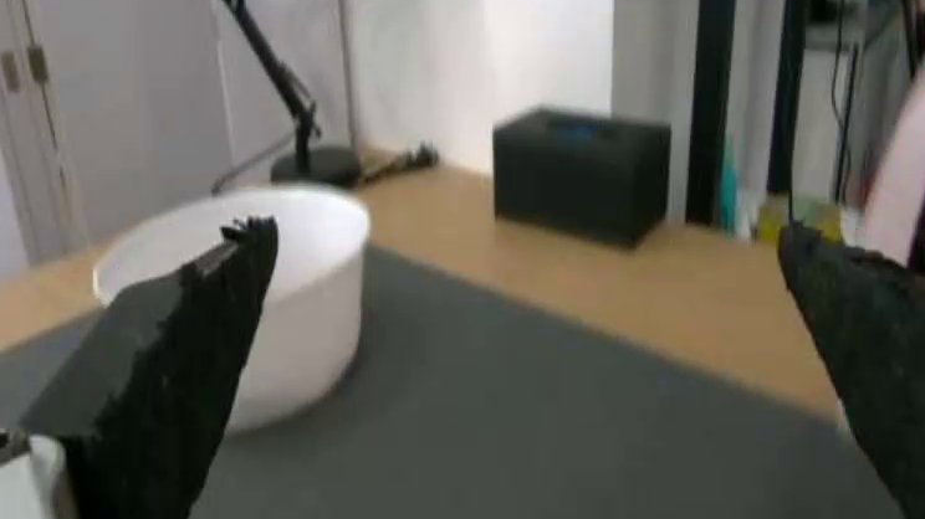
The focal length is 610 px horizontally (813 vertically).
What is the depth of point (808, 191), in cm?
167.4
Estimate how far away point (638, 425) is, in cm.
48.9
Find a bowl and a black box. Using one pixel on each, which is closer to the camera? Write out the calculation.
Bowl: pixel (310, 328), depth ≈ 48.3 cm
Black box: pixel (575, 173), depth ≈ 75.4 cm
Compare the depths: 48.3 < 75.4
Closer: bowl
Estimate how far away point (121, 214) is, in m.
1.108
